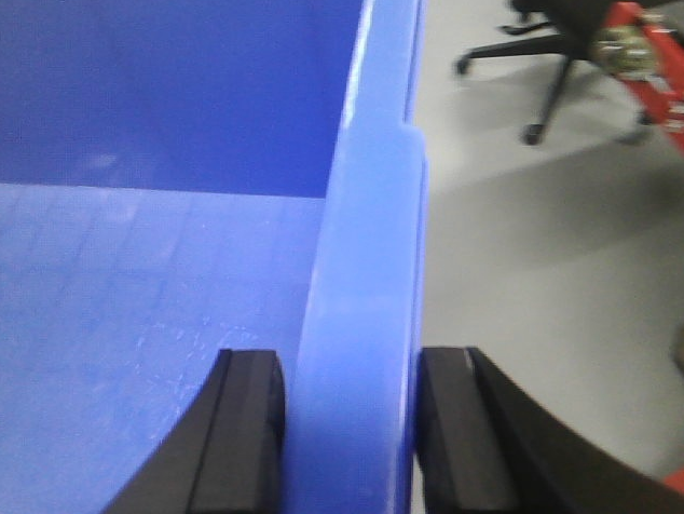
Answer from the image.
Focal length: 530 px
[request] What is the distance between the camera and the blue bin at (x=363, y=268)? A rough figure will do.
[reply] 12 cm
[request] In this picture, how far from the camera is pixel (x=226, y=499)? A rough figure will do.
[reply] 7 cm
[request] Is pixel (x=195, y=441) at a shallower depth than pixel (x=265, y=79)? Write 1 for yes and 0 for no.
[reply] 1
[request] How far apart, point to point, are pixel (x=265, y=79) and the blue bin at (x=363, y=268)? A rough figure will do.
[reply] 16 cm
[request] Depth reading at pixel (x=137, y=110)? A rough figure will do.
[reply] 28 cm
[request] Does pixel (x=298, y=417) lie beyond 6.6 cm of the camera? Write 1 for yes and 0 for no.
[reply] 1
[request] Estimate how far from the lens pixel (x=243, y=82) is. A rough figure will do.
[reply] 25 cm
